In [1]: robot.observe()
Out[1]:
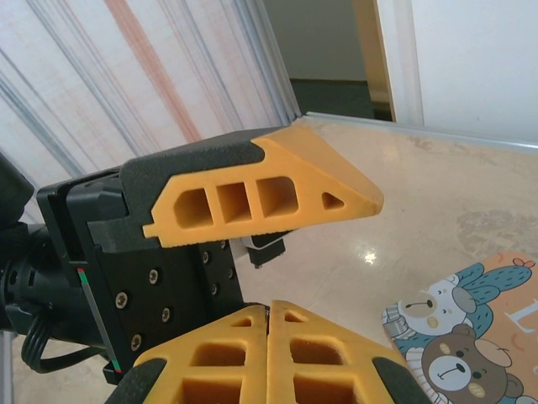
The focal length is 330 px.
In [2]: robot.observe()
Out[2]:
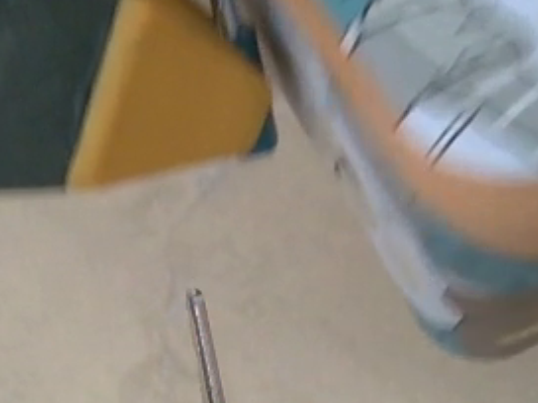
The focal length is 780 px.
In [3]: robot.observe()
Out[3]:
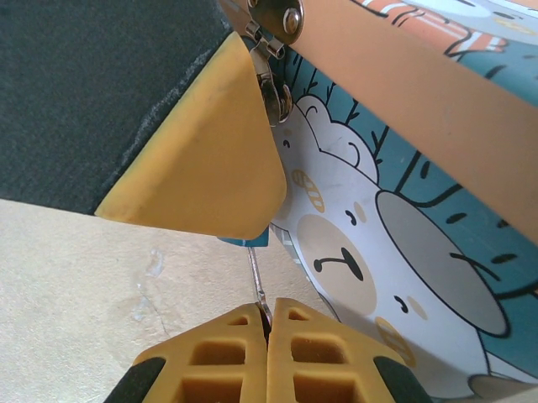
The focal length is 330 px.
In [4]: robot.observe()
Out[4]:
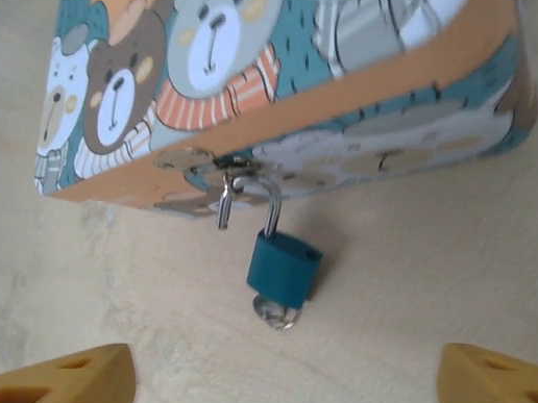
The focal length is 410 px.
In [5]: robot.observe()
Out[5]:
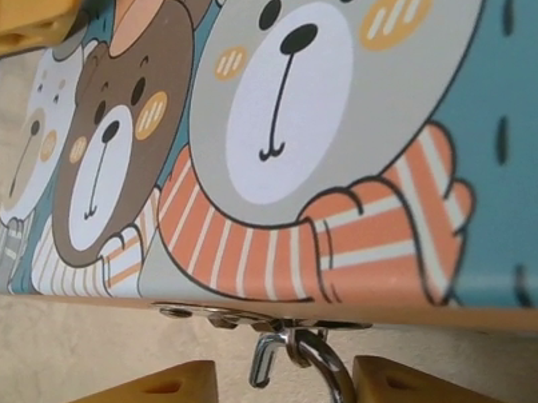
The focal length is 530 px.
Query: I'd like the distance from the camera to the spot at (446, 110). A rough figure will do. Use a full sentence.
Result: The spot at (446, 110) sits 4 cm from the camera.
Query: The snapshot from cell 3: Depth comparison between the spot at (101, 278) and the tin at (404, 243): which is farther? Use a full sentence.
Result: Between the spot at (101, 278) and the tin at (404, 243), the more distant from the lens is the spot at (101, 278).
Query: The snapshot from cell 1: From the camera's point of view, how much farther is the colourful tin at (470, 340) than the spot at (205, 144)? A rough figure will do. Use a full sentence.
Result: From the camera, the colourful tin at (470, 340) is more distant than the spot at (205, 144) by 15 cm.
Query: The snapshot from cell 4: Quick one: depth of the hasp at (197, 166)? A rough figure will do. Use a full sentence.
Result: The distance from the camera to the hasp at (197, 166) comes out to 13 cm.
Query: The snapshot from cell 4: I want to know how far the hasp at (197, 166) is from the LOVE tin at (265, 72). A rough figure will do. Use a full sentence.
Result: Going straight from the hasp at (197, 166) to the LOVE tin at (265, 72) covers 5 cm.
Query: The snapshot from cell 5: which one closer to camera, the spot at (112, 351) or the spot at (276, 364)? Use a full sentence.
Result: Between the spot at (112, 351) and the spot at (276, 364), the lens is nearest to the spot at (276, 364).
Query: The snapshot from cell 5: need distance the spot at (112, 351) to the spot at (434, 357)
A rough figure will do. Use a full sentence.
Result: The vector from the spot at (112, 351) to the spot at (434, 357) has a length of 16 cm.
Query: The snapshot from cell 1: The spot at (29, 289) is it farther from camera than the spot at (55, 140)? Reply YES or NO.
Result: NO
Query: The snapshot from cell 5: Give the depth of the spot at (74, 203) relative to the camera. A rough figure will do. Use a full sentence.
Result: The distance from the camera to the spot at (74, 203) is 10 cm.
